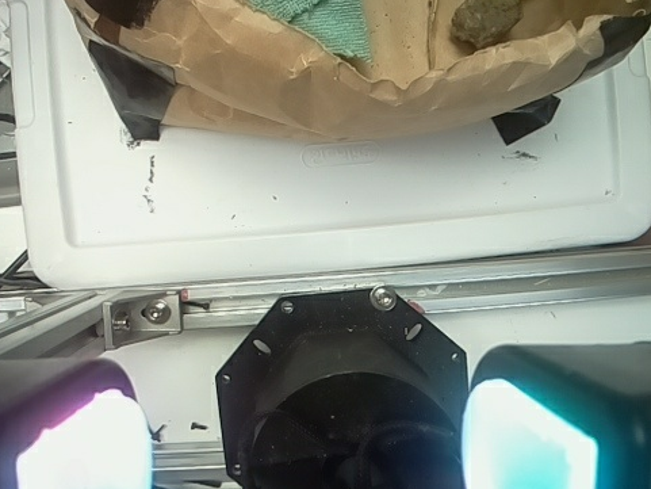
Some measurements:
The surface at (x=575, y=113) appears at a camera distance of 0.300 m.
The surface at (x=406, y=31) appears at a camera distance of 0.290 m.
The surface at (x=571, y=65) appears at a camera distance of 0.175 m.
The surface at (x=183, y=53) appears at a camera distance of 0.167 m.
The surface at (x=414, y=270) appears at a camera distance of 0.299 m.
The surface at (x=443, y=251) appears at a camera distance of 0.297 m.
